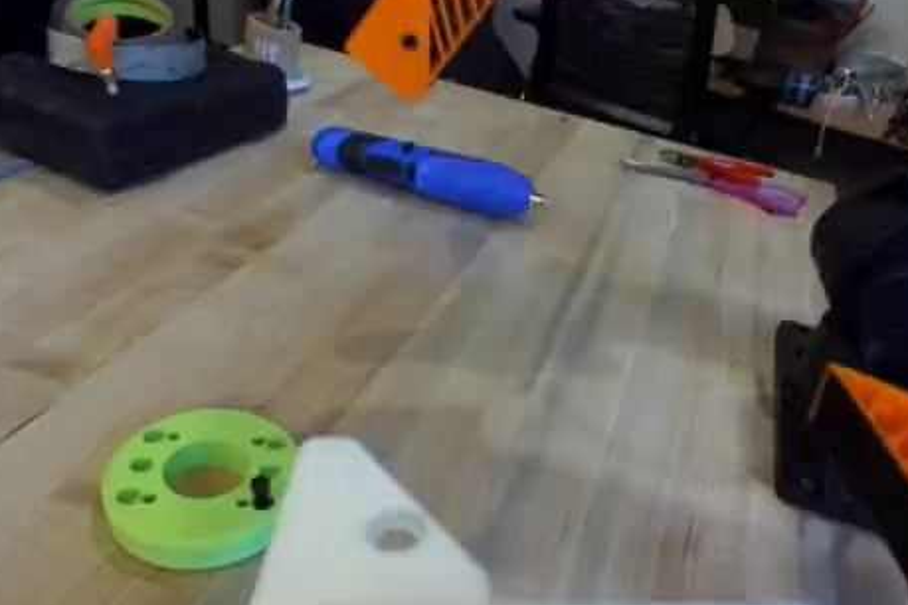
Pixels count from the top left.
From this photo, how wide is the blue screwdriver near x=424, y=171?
45 mm
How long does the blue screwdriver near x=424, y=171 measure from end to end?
216 mm
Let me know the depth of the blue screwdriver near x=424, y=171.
633 mm
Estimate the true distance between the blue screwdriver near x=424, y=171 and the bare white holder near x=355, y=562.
563 mm
